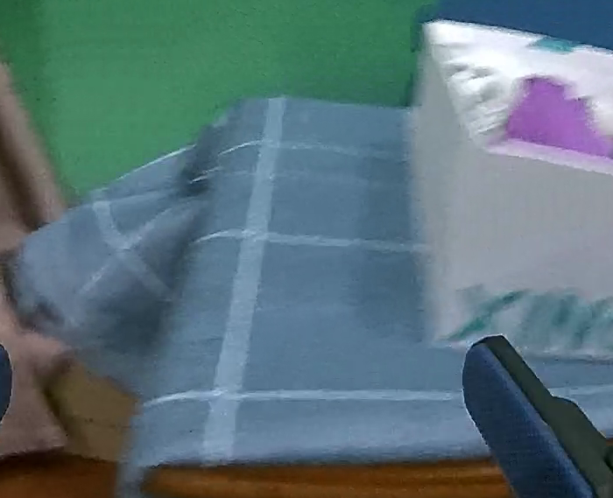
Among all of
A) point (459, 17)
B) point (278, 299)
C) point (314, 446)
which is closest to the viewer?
point (314, 446)

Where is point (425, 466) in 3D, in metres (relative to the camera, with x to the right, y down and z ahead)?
(0.057, 0.101, 0.233)

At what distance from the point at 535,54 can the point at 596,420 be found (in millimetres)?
292

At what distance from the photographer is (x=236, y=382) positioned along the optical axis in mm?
248

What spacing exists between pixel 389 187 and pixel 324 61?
0.791ft

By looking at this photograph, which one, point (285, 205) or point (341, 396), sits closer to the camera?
point (341, 396)

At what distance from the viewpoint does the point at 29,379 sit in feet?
1.71

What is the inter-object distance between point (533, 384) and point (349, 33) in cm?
51.7

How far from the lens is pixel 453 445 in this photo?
8.93 inches

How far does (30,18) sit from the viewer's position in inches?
22.11

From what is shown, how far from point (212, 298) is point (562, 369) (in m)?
0.20

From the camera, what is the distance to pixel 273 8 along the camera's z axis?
21.01 inches

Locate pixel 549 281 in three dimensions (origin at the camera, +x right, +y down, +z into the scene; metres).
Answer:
(0.124, 0.019, 0.255)

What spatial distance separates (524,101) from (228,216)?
0.21m

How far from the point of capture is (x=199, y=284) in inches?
12.34

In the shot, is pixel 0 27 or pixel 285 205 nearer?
pixel 285 205

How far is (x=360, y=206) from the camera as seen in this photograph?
0.37 meters

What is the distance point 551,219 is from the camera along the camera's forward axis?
0.23 m

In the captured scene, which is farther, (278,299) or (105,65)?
(105,65)

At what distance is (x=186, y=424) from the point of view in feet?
0.76

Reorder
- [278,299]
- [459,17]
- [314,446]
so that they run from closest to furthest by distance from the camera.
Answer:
[314,446], [278,299], [459,17]

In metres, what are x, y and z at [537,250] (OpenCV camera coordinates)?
(0.112, 0.003, 0.245)

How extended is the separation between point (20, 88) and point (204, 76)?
0.872ft
